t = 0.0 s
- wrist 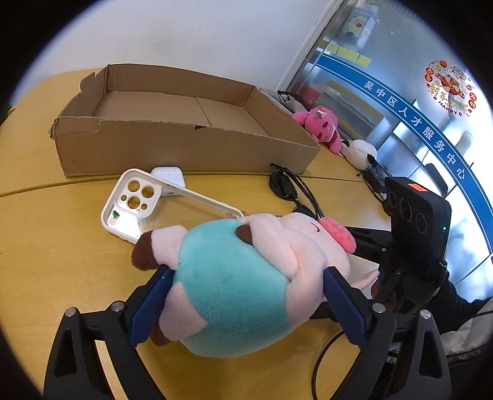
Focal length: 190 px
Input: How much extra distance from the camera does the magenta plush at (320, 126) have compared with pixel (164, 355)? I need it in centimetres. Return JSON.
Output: {"result_cm": 50.0}
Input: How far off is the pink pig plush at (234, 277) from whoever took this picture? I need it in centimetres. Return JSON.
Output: {"result_cm": 9.2}
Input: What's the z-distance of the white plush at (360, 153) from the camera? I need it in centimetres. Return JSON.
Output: {"result_cm": 63.6}
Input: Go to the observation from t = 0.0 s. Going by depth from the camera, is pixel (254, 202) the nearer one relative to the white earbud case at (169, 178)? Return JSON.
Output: {"result": false}
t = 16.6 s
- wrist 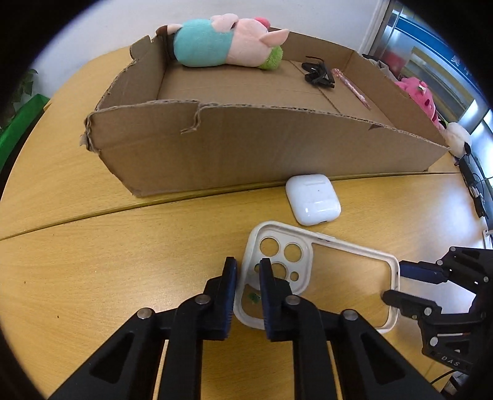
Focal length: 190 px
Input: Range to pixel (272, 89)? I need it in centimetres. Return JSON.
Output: {"result_cm": 23.1}
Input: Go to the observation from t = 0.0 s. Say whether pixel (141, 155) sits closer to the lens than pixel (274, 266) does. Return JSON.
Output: {"result": false}
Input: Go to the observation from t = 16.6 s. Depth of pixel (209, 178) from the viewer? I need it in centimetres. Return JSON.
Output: {"result_cm": 13.1}
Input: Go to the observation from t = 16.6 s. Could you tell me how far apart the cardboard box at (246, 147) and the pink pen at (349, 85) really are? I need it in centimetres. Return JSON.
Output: {"result_cm": 37.4}
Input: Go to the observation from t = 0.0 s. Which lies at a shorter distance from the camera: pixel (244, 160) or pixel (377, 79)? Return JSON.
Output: {"result": "pixel (244, 160)"}
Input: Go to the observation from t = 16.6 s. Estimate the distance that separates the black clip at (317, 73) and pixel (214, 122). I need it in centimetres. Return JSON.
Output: {"result_cm": 33.4}
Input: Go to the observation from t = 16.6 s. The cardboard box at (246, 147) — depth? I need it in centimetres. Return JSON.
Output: {"result_cm": 10.4}
